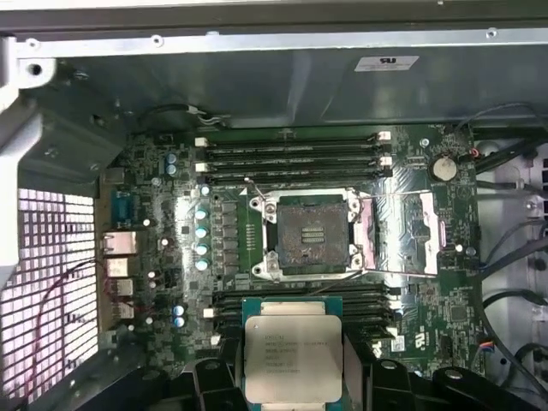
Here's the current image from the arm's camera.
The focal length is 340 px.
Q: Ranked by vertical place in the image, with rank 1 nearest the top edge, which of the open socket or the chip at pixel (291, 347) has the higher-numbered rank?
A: the chip
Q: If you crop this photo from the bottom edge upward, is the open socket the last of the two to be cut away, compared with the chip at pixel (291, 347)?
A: yes
